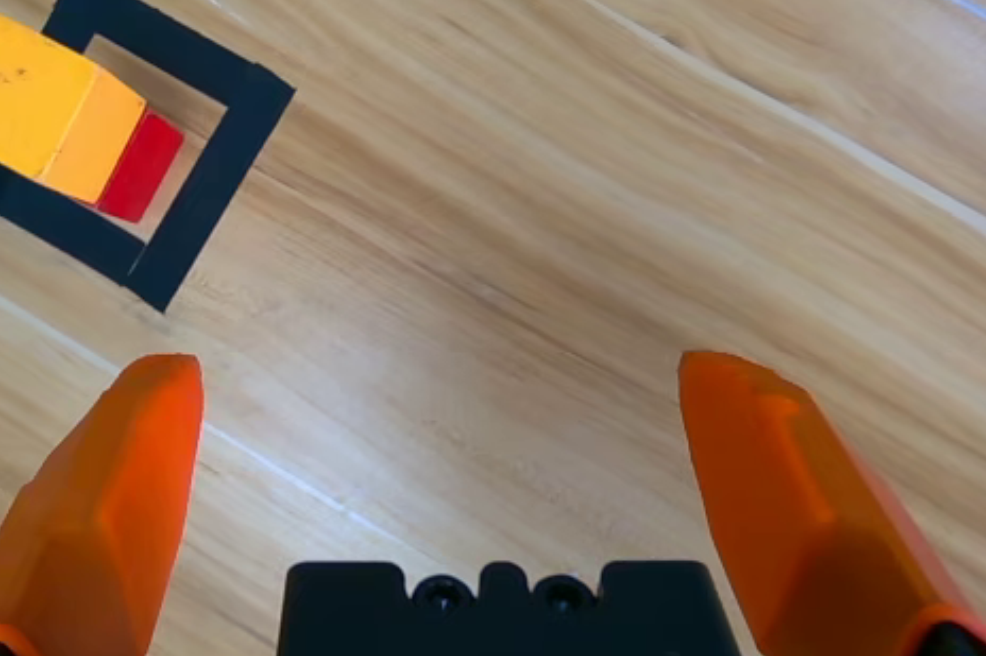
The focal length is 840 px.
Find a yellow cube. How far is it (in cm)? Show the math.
Position in the image: (32, 105)
Edge pixels: (11, 168), (71, 51)
Size in the image = √((71 − 11)² + (168 − 51)²) = 131 px
Real size ≈ 3.9 cm
Depth = focal length × real size ÷ size in the image = 840 × 3.9 ÷ 131 = 25.0 cm
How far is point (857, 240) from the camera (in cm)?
31.4
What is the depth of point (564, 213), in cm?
32.0
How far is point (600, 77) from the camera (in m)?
0.319
